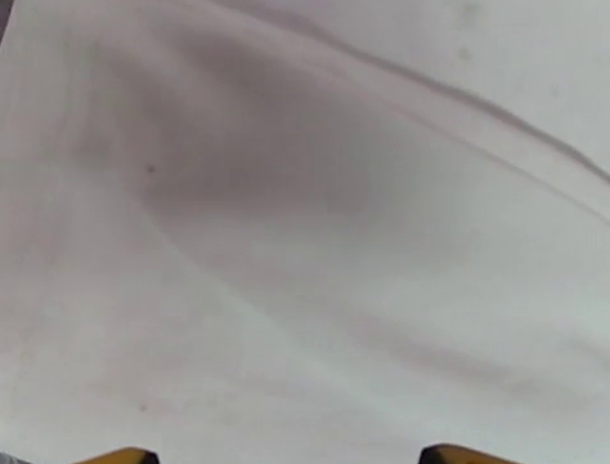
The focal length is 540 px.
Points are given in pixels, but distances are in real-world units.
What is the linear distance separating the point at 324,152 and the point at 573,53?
97 millimetres

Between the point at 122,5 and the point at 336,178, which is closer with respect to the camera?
the point at 122,5

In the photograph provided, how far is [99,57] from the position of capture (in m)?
0.125

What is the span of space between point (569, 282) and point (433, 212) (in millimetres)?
63

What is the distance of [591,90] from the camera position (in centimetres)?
16.4

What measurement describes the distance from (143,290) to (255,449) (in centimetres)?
5.8

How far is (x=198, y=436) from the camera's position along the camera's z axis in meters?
0.145

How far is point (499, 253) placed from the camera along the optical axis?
162mm

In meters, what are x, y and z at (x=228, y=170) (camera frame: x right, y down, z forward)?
(-0.020, -0.015, 0.137)

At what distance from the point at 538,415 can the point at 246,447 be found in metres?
0.107

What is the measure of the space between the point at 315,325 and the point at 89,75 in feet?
0.295

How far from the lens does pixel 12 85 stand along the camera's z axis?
12.0 centimetres

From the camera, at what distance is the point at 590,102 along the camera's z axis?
0.540 ft

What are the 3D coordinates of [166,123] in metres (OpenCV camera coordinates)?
(-0.035, -0.027, 0.132)

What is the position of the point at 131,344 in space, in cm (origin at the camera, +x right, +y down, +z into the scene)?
(-4.6, 3.0, 13.7)

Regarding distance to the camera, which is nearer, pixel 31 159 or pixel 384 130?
pixel 31 159

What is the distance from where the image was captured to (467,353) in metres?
0.164

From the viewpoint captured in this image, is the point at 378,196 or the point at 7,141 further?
the point at 378,196

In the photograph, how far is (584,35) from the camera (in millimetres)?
161

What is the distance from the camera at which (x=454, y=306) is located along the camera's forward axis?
160 millimetres
